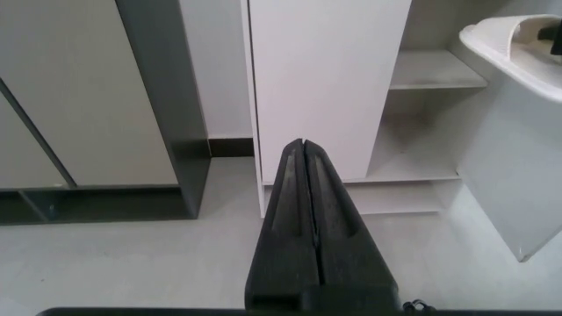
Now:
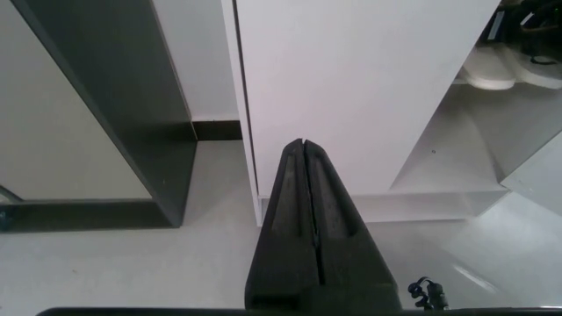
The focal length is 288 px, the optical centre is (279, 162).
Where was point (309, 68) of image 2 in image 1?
[296, 67]
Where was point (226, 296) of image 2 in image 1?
[235, 271]
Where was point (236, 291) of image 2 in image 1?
[243, 267]
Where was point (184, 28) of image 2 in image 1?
[209, 63]
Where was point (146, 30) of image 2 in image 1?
[183, 61]
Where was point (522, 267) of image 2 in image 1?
[488, 247]
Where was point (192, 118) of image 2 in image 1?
[209, 136]
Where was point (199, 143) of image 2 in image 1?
[213, 159]
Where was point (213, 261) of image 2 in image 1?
[224, 245]
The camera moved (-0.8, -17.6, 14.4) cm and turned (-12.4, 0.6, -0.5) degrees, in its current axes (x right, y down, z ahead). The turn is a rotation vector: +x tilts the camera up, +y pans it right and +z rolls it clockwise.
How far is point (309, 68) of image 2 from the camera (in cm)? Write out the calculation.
In image 1: (296, 67)
Lens distortion: small
Without the rotation = (296, 67) rotated by (12.4, -0.6, 0.5) degrees = (296, -8)
Disparity in y = -8 − 68 = -76 px
Pixels from centre = -8 − 162 = -170 px
Depth = (focal length × move down − pixels from centre × move ahead) / disparity = (288 × (-17.6) − (-170) × 14.4) / (-76) = (-5068.8 − (-2448)) / (-76) = -2620.8 / (-76) = 34.5 cm
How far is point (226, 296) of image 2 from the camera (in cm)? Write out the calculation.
In image 1: (235, 271)
Lens distortion: small
Without the rotation = (235, 271) rotated by (12.4, -0.6, 0.5) degrees = (234, 204)
Disparity in y = 204 − 296 = -92 px
Pixels from centre = 204 − 162 = 42 px
Depth = (focal length × move down − pixels from centre × move ahead) / disparity = (288 × (-17.6) − 42 × 14.4) / (-92) = (-5068.8 − 604.8) / (-92) = -5673.6 / (-92) = 61.7 cm
